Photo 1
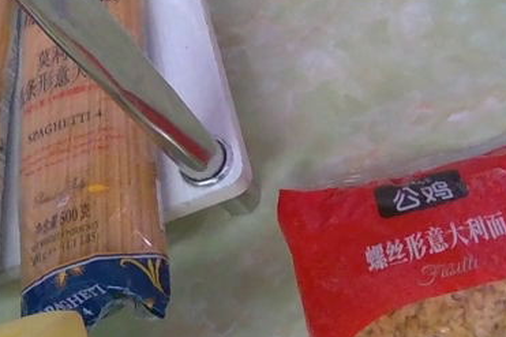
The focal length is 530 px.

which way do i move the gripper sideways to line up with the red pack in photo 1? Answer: right
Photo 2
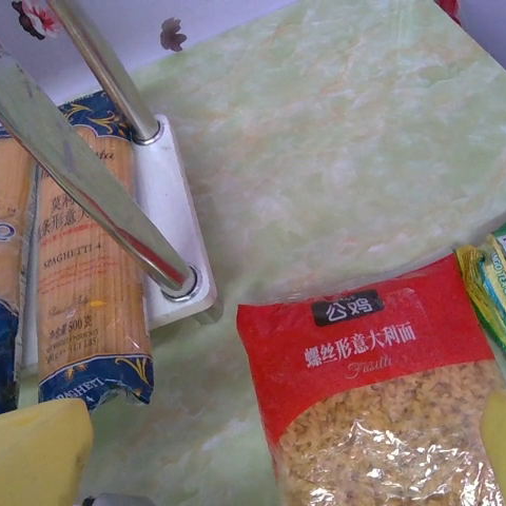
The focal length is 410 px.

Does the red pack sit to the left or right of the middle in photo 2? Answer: right
